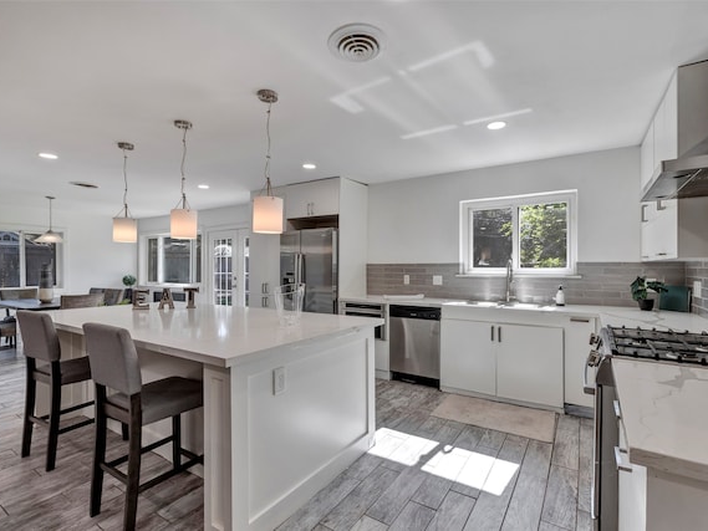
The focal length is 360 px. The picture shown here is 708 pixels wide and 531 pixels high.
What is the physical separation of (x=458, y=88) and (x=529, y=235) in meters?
2.13

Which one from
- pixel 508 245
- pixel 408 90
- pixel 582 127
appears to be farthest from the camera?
pixel 508 245

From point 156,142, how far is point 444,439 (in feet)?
11.1

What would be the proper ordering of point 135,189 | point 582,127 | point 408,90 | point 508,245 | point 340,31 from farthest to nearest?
1. point 135,189
2. point 508,245
3. point 582,127
4. point 408,90
5. point 340,31

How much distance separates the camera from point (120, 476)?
5.50ft

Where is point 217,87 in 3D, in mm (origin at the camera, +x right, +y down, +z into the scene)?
(-825, -1075, 2174)

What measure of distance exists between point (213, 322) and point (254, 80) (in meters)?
1.52

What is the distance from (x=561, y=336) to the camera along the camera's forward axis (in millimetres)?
3008

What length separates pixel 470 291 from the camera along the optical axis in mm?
3998

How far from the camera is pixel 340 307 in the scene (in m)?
4.24

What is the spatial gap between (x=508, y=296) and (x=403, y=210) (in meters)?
1.61

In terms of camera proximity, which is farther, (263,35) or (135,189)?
(135,189)

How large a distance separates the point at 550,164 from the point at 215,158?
132 inches

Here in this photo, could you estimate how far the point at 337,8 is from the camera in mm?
1496

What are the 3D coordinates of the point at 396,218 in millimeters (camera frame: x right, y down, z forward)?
(541, -598, 4523)

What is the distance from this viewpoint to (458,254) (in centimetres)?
407

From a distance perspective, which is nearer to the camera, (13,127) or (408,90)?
(408,90)

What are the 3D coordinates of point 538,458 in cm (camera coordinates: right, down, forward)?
(121, 127, 233)

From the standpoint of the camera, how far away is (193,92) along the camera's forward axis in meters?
2.24

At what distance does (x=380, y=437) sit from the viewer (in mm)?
2626

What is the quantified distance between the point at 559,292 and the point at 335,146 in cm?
250

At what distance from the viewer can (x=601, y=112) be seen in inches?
96.9

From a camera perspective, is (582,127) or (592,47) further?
(582,127)
